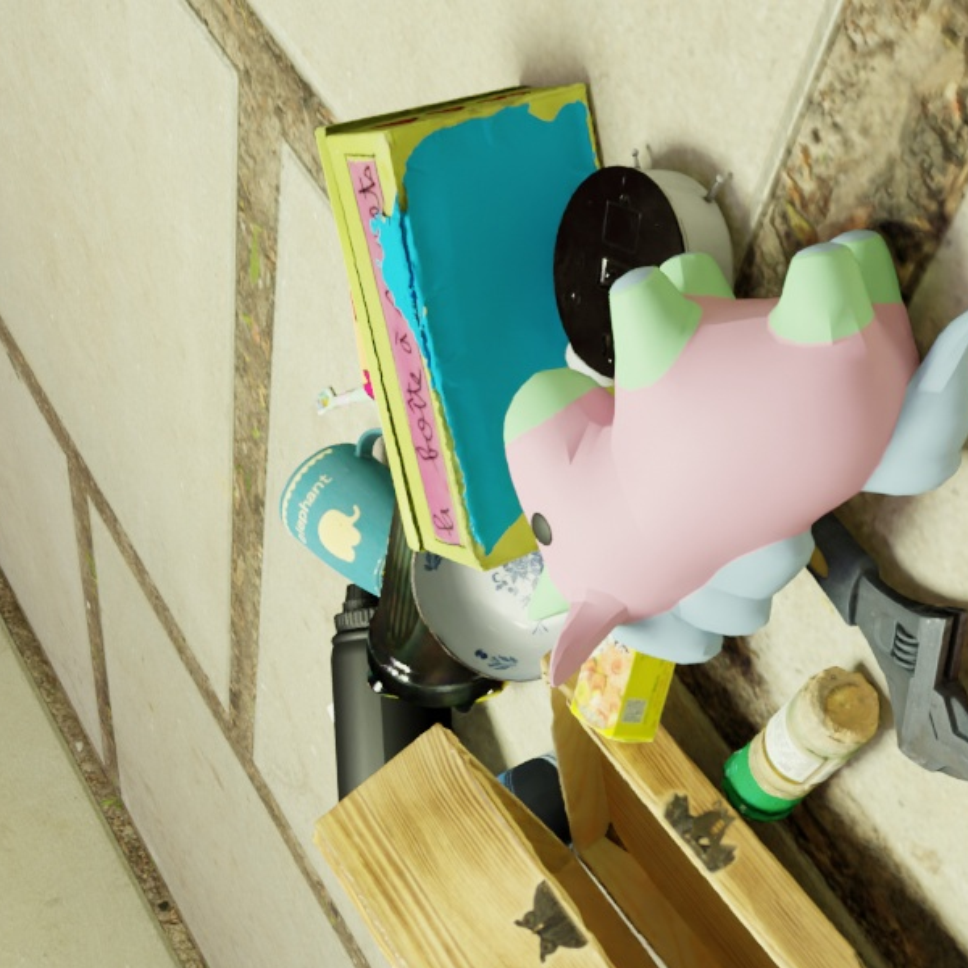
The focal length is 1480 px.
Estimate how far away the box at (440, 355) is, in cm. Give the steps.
Edges: (440, 103), (529, 552)
Physical span: about 23.0 cm
Span in pixels = sqrt((529 - 440)^2 + (552 - 103)^2) = 458 px
Distance from the camera = focal length * physical span / span in pixels = 1480 * 23.0 / 458 = 74.3 cm
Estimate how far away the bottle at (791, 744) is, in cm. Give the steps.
Edges: (737, 811), (869, 680)
Physical span: about 9.1 cm
Span in pixels = sqrt((869 - 737)^2 + (811 - 680)^2) = 186 px
Distance from the camera = focal length * physical span / span in pixels = 1480 * 9.1 / 186 = 72.4 cm
